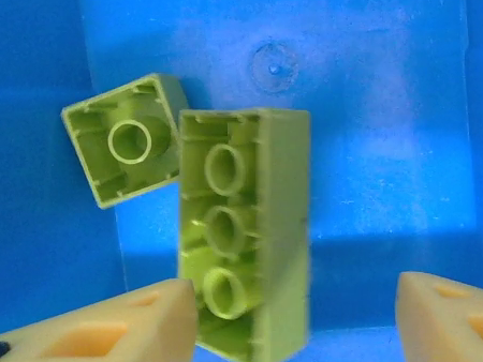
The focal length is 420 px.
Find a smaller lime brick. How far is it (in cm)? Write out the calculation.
Pixel: (123, 152)
Opposite edges: (116, 89), (156, 188)
Span in pixels = √((156 − 116)² + (188 − 89)²) = 107 px
Real span ≈ 3.0 cm
Distance = focal length × real span ÷ span in pixels = 420 × 3.0 ÷ 107 = 11.8 cm
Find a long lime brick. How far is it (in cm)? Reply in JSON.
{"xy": [248, 234], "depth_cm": 10.4}
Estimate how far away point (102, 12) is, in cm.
14.0
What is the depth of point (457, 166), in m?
0.14
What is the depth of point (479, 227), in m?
0.13
